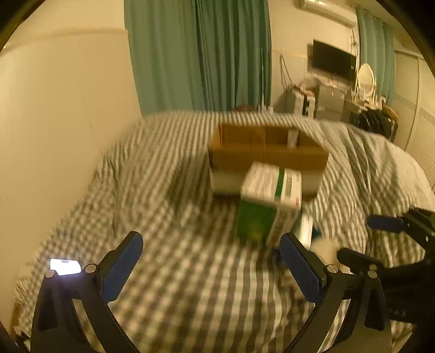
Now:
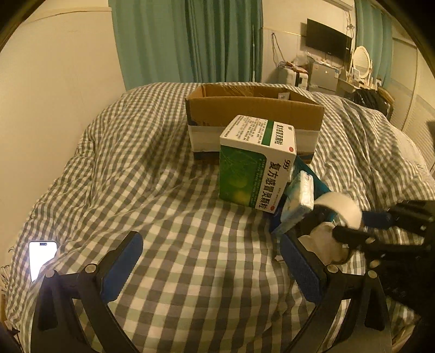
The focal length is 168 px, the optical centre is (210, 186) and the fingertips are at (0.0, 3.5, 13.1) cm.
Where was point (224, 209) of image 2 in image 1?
[240, 245]
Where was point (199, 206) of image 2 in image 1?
[219, 242]
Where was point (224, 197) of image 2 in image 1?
[240, 234]
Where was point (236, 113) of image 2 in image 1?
[252, 160]
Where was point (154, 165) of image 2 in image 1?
[176, 199]
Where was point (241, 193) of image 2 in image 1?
[255, 232]
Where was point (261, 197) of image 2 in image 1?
[271, 236]
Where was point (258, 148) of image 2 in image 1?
[271, 204]
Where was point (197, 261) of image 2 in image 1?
[221, 288]
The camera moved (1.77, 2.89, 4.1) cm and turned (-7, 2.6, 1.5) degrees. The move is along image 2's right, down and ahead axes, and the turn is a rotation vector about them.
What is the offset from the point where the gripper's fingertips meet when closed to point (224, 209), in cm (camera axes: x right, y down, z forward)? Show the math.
In image 1: (240, 245)
Lens distortion: too large to triangulate
Depth ≈ 19.7 cm
Right of the camera = (x − centre x) × depth ÷ focal length = (224 − 210) × 19.7 ÷ 168 = 1.6 cm
Down from the camera = (y − centre y) × depth ÷ focal length = (209 − 186) × 19.7 ÷ 168 = 2.7 cm
From the fingertips = (right, down, depth) − fingertips = (1.6, 2.7, 19.7) − (0.0, 3.5, 13.1) = (1.6, -0.8, 6.6) cm
If I closed now, would that point be between the fingertips? no
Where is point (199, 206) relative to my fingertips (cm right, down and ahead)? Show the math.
In image 1: (219, 242)
Lens distortion: too large to triangulate
Depth ≈ 19.8 cm
Right of the camera = (x − centre x) × depth ÷ focal length = (199 − 210) × 19.8 ÷ 168 = -1.3 cm
Down from the camera = (y − centre y) × depth ÷ focal length = (206 − 186) × 19.8 ÷ 168 = 2.4 cm
From the fingertips = (right, down, depth) − fingertips = (-1.3, 2.4, 19.8) − (0.0, 3.5, 13.1) = (-1.3, -1.1, 6.7) cm
If I closed now, would that point be between the fingertips? no
